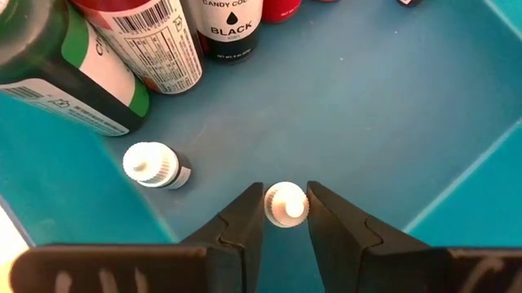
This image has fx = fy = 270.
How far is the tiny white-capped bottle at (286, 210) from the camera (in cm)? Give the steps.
True span ≈ 1.6 cm
Edges: (286, 181), (286, 227)
Span in the image = 227 - 181 = 46 px
Distance from the camera = focal length * true span / span in the image = 270 * 1.6 / 46 = 9.4 cm
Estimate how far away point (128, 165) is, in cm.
9.1
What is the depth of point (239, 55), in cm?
14.0
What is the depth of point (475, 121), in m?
0.15
